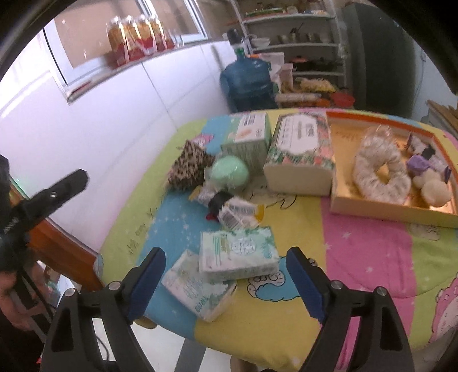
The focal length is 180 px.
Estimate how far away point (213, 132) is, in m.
0.420
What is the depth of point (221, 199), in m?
0.227
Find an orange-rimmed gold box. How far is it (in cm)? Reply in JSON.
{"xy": [349, 127], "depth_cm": 27.4}
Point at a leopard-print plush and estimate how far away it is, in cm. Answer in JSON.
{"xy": [186, 172], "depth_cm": 26.5}
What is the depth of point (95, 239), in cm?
29.8
